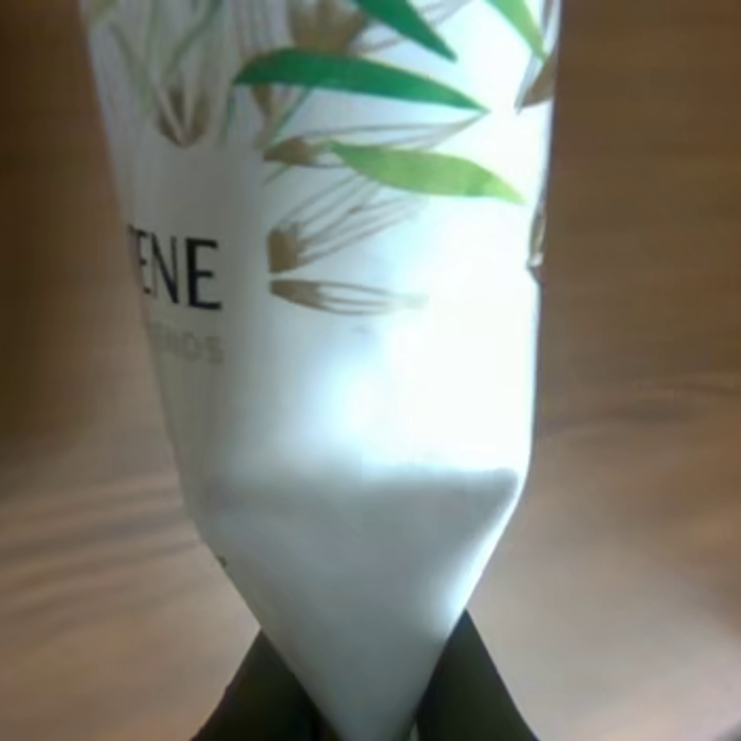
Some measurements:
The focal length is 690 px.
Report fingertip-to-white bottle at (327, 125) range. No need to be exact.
The white bottle at (327, 125) lies roughly 7 centimeters from the fingertips.
